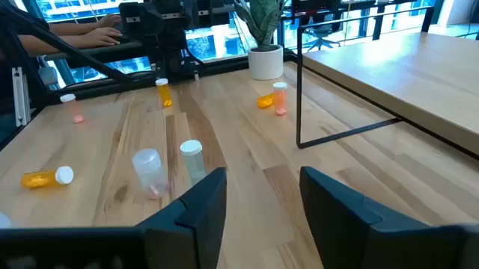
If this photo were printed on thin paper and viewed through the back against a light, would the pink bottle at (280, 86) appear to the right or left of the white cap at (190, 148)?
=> left
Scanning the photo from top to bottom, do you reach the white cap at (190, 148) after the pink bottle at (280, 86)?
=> yes
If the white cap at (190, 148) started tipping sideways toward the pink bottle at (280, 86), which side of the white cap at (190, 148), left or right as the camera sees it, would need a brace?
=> right
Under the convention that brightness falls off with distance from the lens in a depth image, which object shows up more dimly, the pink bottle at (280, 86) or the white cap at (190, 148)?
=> the pink bottle
